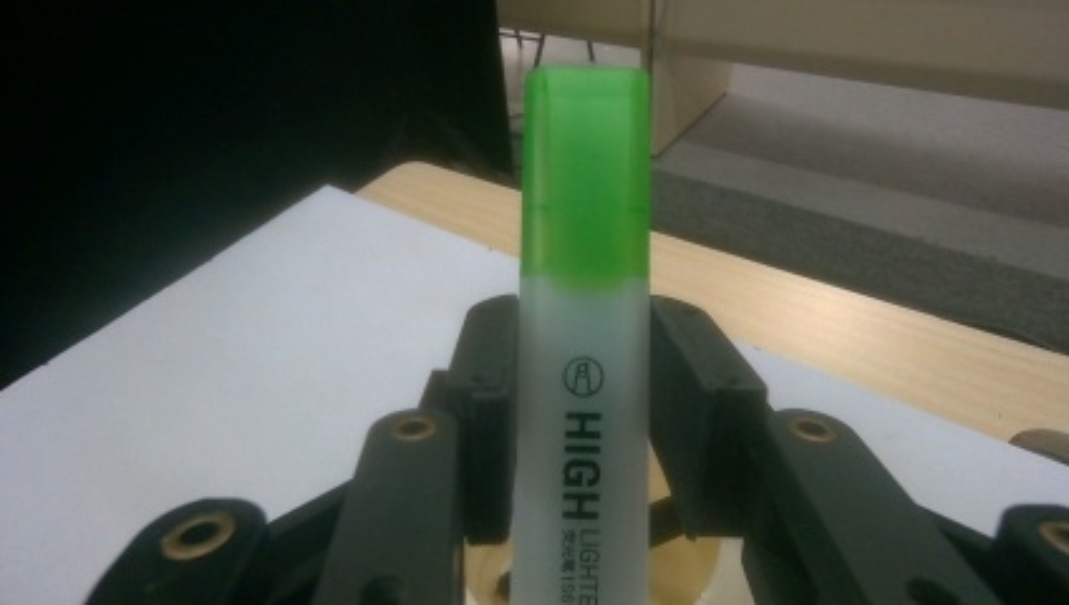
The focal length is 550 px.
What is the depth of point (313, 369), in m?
0.34
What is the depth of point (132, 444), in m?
0.31
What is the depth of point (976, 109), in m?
1.81
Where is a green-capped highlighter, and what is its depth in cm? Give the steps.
Pixel: (581, 533)
Edges: (519, 336), (645, 337)
Span in pixels = √((645 − 519)² + (337 − 336)²) = 126 px
Real span ≈ 1.9 cm
Depth = focal length × real span / span in pixels = 550 × 1.9 / 126 = 8.3 cm
